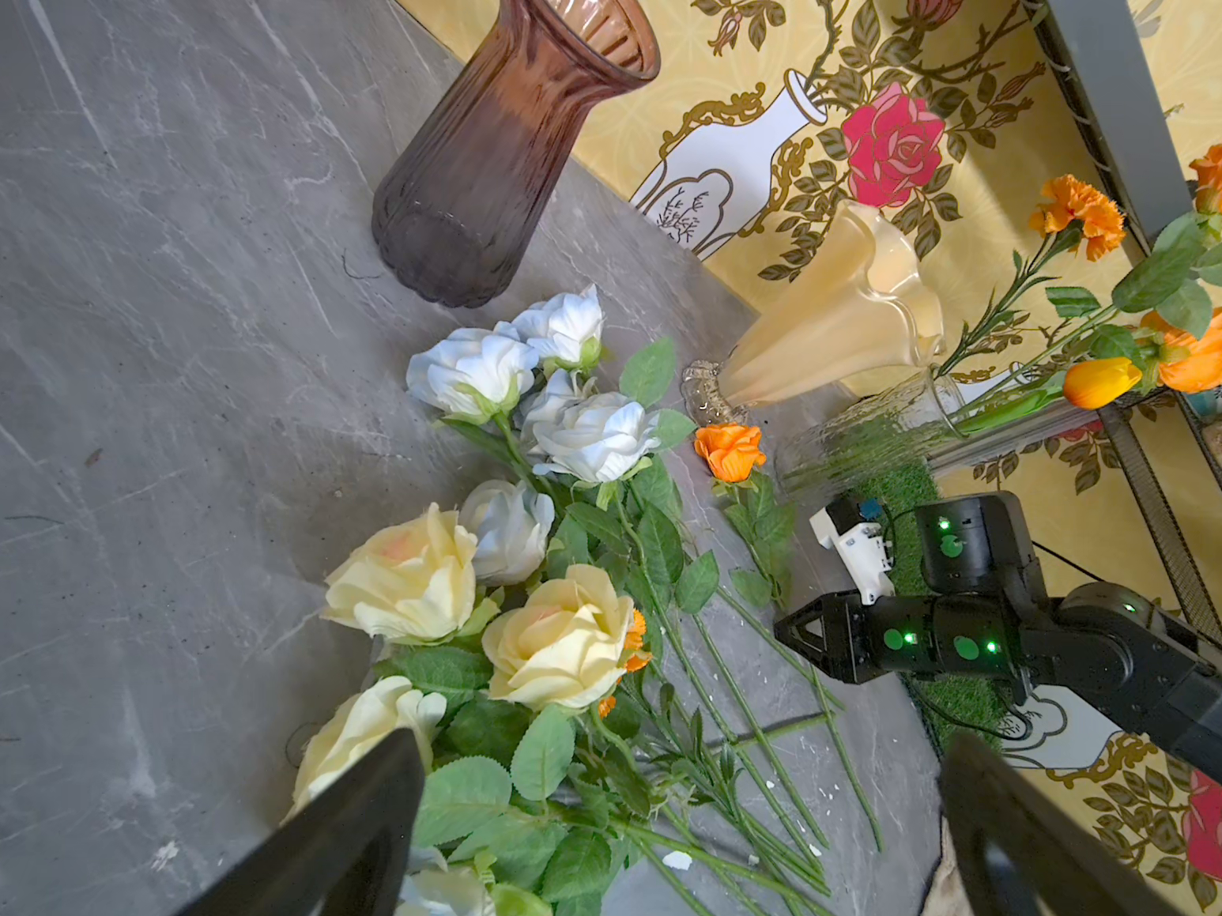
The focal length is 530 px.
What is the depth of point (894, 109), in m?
0.553
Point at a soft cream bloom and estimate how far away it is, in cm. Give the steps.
Position in the image: (402, 587)
Opposite edges: (370, 538), (445, 637)
Apparent size = √((445 - 370)² + (637 - 538)²) = 124 px
True size ≈ 5.8 cm
Depth = focal length · true size / apparent size = 530 · 5.8 / 124 = 24.8 cm
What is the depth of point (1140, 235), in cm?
49.9
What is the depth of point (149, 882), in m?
0.216
